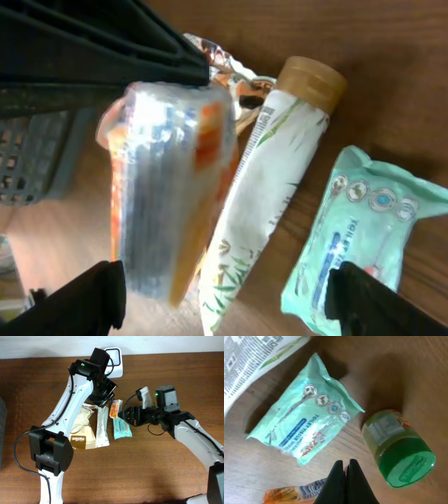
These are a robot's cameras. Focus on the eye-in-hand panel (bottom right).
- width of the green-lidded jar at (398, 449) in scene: 2.4 inches.
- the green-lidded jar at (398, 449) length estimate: 4.1 inches.
